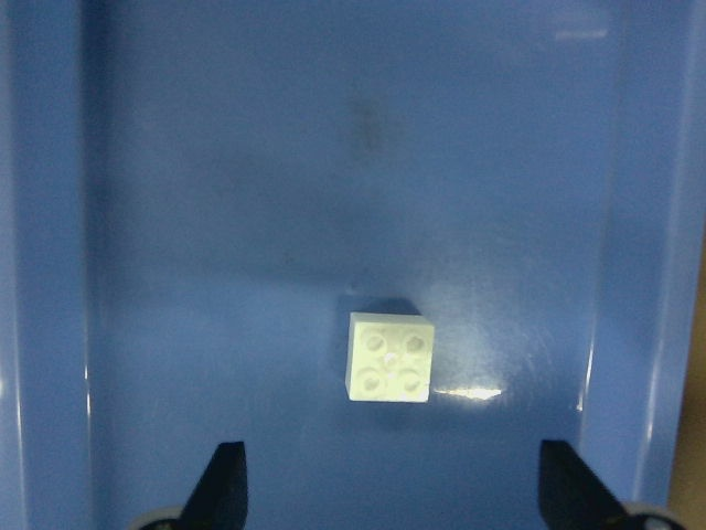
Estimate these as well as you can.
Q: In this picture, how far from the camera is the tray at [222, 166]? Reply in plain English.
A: Somewhere near 9.3 inches.
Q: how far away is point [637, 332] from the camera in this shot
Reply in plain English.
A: About 9.3 inches.
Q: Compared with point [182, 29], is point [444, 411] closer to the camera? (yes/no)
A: no
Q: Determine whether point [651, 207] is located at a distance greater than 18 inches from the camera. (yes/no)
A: no
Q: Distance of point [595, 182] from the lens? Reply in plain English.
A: Estimated at 9.9 inches.
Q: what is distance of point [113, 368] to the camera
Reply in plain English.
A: 9.5 inches.
